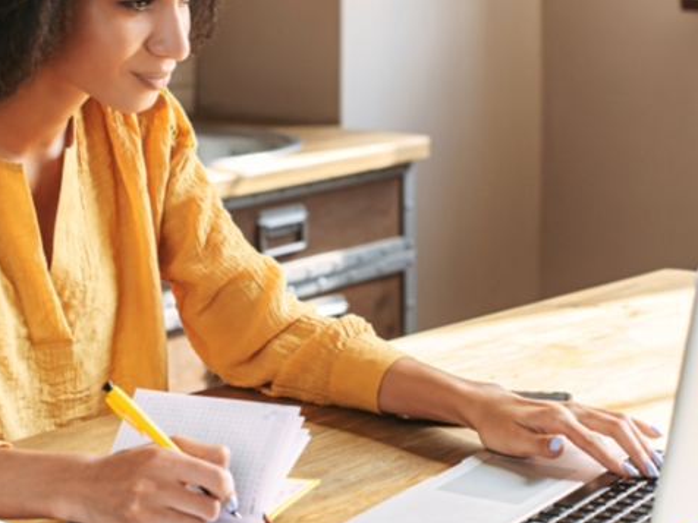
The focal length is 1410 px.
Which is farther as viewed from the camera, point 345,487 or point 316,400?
point 316,400

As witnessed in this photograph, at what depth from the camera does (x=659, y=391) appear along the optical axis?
145cm

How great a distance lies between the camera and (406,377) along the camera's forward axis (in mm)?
1385

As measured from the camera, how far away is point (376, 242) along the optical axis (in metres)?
2.83

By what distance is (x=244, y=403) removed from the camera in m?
1.15

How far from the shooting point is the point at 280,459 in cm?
112

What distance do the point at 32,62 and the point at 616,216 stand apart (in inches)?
84.0

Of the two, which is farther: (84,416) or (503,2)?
(503,2)

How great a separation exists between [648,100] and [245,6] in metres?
0.93

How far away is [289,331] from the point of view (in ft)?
5.00

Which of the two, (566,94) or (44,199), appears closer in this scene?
(44,199)

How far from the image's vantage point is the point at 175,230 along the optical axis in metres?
1.59

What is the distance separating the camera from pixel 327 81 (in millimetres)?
3024

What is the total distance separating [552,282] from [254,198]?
1.21 m

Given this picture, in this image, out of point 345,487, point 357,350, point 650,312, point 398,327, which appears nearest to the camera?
point 345,487

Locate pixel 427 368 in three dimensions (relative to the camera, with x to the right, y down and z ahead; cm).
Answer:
(8, 10, 139)

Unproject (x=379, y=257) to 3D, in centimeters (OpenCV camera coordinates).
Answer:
(6, -1, 283)

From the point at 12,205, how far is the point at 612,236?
2.13m

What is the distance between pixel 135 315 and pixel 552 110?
2031 mm

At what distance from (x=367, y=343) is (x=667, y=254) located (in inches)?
74.0

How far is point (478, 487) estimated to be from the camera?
1196 mm

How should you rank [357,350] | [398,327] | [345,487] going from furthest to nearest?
[398,327] → [357,350] → [345,487]

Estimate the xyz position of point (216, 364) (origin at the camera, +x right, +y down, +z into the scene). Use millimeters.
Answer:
(-146, 113, 1552)
